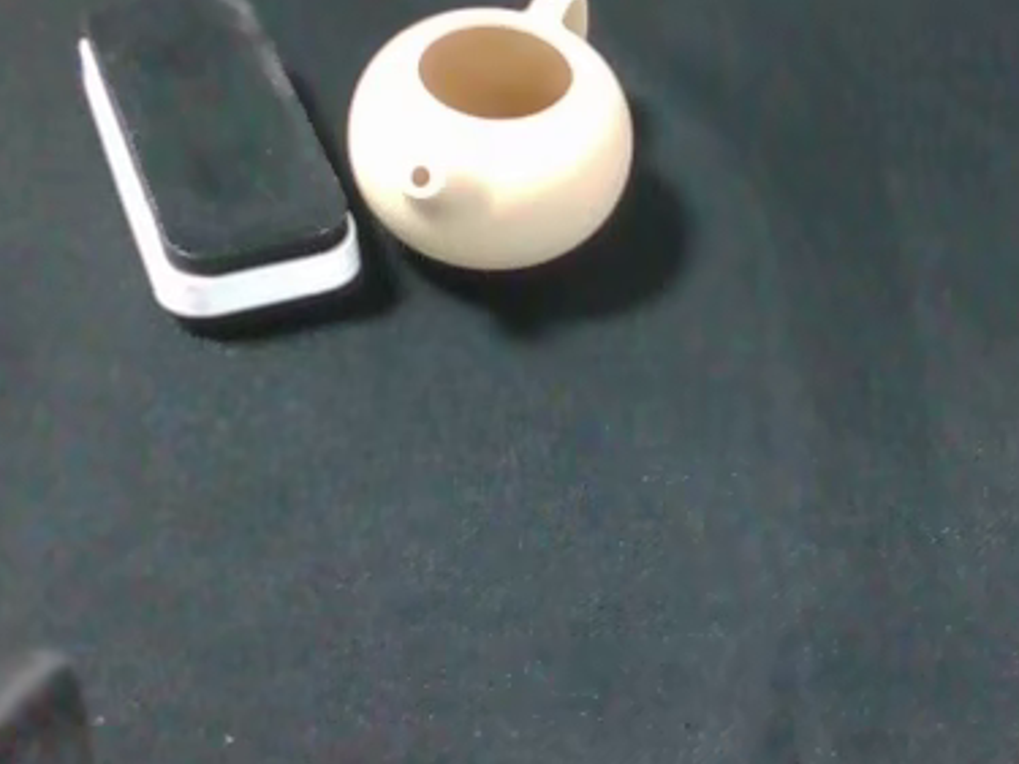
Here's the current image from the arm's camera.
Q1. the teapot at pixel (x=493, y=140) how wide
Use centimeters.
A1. 8.5 centimeters

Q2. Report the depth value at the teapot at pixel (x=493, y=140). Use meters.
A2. 0.466 meters

